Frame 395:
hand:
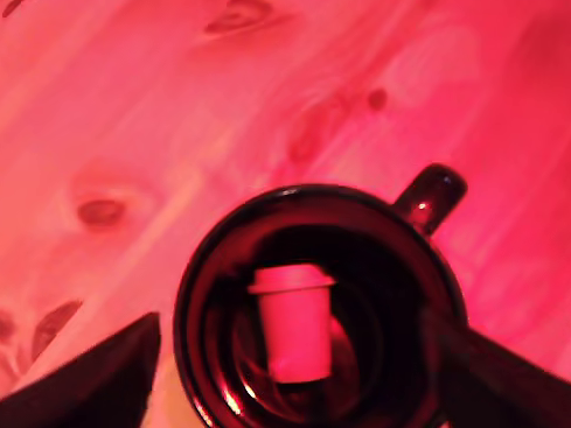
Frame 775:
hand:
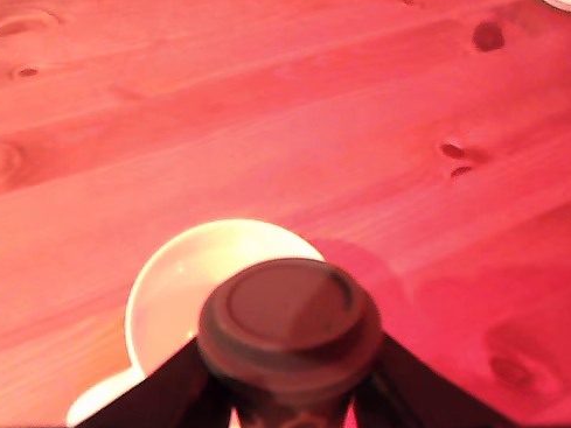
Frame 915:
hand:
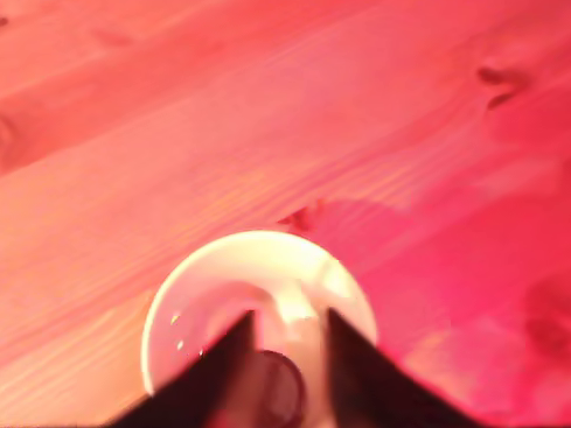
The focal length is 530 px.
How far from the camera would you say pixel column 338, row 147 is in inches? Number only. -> 11.7
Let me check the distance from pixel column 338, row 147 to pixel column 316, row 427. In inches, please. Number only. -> 6.3
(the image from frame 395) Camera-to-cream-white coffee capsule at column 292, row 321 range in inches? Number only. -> 7.7
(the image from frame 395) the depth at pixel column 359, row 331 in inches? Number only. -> 8.2
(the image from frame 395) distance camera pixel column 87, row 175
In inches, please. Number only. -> 10.2
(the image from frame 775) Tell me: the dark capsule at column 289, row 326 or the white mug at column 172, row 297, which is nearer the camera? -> dark capsule
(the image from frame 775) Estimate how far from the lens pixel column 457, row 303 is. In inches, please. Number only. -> 11.8
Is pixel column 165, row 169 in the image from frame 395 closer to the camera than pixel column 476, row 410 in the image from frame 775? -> No.
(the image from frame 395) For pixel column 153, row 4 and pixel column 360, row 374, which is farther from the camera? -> pixel column 153, row 4
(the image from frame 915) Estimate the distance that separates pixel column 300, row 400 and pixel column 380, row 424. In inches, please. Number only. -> 4.9
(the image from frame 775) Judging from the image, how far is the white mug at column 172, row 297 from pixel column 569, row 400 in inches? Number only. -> 8.2
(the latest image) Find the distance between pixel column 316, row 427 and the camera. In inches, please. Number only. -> 7.2
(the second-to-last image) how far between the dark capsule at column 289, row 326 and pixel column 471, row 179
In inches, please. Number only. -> 11.4
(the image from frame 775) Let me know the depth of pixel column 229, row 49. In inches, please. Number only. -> 15.5
